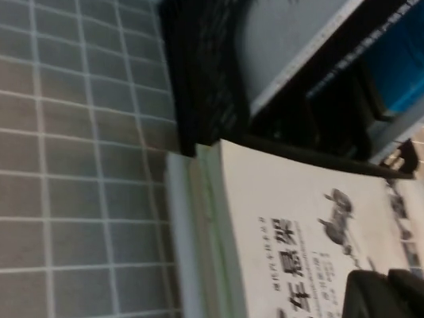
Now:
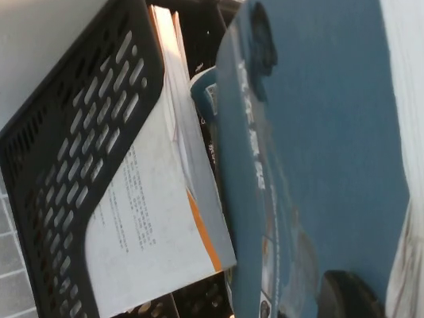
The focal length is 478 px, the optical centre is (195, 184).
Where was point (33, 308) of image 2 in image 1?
[173, 121]
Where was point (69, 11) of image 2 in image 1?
out of view
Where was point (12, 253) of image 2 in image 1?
[161, 78]
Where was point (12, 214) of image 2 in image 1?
[165, 54]
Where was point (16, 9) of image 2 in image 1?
out of view
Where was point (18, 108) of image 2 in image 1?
out of view
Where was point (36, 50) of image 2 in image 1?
out of view
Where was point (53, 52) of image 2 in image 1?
out of view
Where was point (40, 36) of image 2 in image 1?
out of view
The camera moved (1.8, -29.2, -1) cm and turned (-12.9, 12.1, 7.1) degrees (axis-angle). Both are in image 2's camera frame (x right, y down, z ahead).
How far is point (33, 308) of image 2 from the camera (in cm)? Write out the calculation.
In image 1: (173, 121)
Lens distortion: small
With the camera's turn undone = (173, 121) rotated by (12.9, -12.1, -7.1) degrees = (49, 12)
Disparity in y = 12 - 308 = -296 px
Pixels from centre = 12 - 184 = -172 px
Depth = (focal length * move down - pixels from centre * move ahead) / disparity = (478 * (-29.2) - (-172) * (-1)) / (-296) = (-13957.6 - 172) / (-296) = -14129.6 / (-296) = 47.7 cm
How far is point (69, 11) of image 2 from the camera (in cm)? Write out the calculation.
In image 1: out of view, so can't triangulate
Depth by eye ≈ 35.6 cm
